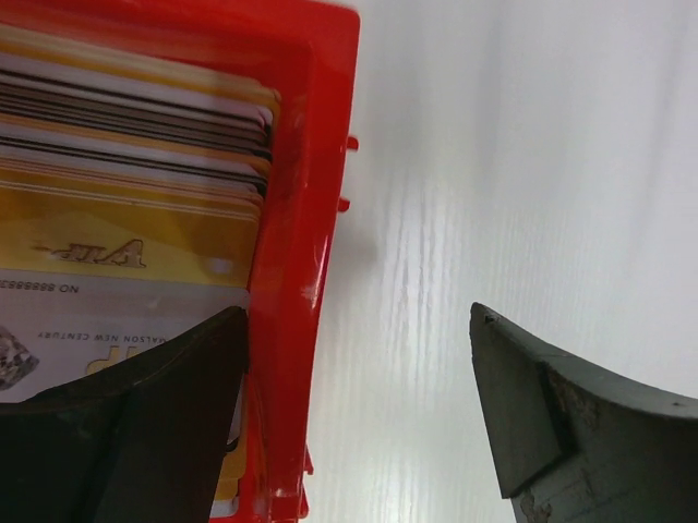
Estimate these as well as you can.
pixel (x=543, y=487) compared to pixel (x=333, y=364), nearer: pixel (x=543, y=487)
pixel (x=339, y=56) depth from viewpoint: 4.6 inches
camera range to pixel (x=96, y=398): 2.8 inches
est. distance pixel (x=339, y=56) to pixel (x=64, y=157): 3.4 inches
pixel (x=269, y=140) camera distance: 5.6 inches
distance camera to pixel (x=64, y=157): 4.9 inches
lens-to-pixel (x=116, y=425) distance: 2.7 inches
